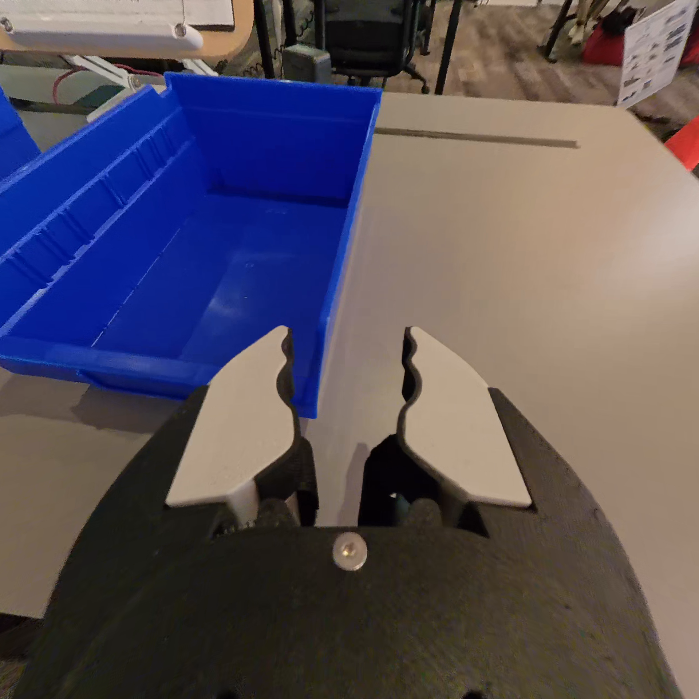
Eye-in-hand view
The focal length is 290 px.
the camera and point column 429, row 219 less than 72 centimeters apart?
yes

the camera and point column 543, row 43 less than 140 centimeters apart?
no

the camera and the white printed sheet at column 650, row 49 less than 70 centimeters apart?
no

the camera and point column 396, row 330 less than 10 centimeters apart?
no

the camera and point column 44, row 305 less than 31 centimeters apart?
yes

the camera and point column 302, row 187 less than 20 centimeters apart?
no

